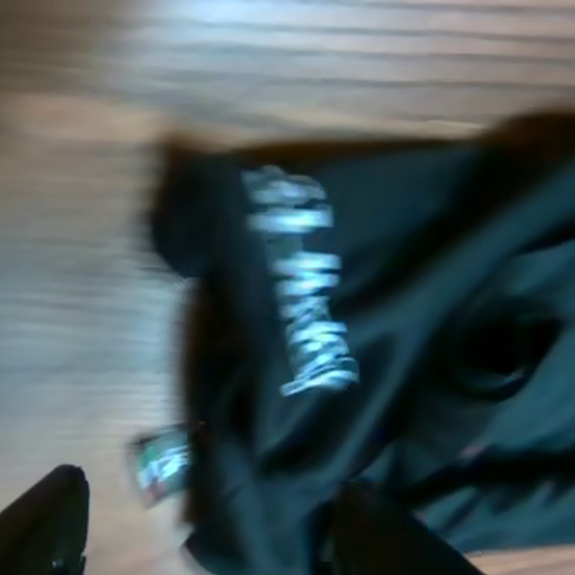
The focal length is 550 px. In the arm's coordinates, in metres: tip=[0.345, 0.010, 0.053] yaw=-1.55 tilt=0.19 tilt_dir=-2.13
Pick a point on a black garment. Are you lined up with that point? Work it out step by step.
Black garment: at (532, 393)
Where the gripper would land: (175, 305)
Offset right in the picture ≈ 0.092 m
Offset up in the picture ≈ -0.016 m
Picture right, in the arm's axes = (cos(yaw), sin(yaw)) = (cos(-1.55), sin(-1.55)) = (0.021, -1.000)
Picture up, in the arm's axes = (-sin(yaw), cos(yaw)) = (1.000, 0.021)
Move = offset right × picture right + offset up × picture up = 0.092 × (0.021, -1.000) + (-0.016) × (1.000, 0.021) = (-0.014, -0.092) m
Target = tip + move = (0.345, 0.010) + (-0.014, -0.092) = (0.331, -0.082) m
Distance to move = √((-0.014)² + (-0.092)²) = 0.093 m
Lined up (within 0.02 m)? 0.093 ≥ 0.02, so no
